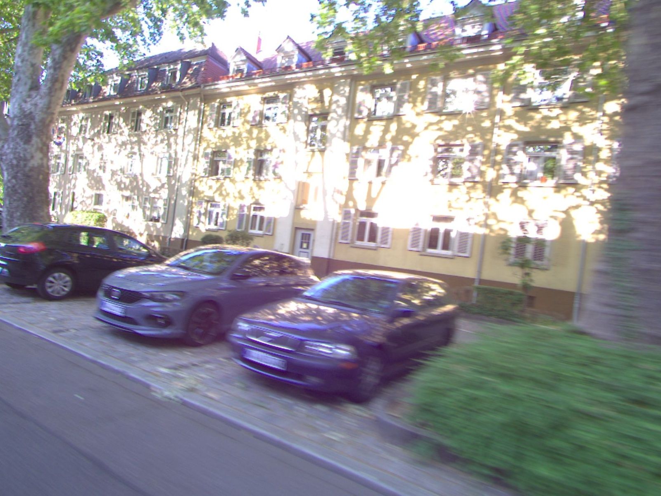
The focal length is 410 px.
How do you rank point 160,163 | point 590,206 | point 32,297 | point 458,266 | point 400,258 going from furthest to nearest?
1. point 160,163
2. point 400,258
3. point 458,266
4. point 590,206
5. point 32,297

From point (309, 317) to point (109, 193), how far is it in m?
29.6

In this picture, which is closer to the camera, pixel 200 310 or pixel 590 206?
pixel 200 310

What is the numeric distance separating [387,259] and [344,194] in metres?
3.82

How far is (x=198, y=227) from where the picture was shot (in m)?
24.7

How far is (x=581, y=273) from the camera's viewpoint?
14399mm

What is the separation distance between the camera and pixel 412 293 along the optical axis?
5.78 m

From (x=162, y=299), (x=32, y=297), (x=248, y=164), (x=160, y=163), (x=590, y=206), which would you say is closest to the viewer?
(x=162, y=299)

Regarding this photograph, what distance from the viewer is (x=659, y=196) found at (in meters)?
4.03

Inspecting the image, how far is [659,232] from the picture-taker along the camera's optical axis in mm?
4004

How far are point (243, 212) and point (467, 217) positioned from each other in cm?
1222

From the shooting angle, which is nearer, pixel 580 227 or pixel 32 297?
pixel 32 297

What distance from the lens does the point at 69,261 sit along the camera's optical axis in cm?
796

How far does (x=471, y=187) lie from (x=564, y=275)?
4.69m

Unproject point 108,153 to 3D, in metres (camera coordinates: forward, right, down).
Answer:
(29.75, -16.24, -6.61)

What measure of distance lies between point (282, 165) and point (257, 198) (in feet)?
7.35

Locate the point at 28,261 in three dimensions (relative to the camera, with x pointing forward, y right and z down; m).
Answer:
(7.44, -5.56, 0.25)

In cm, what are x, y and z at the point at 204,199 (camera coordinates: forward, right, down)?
(2463, -763, -281)

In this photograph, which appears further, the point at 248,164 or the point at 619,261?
the point at 248,164

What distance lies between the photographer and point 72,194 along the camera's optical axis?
3172cm

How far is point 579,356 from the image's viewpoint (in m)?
3.72

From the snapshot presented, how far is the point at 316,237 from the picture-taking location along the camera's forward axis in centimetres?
2012

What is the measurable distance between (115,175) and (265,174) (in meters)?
13.5
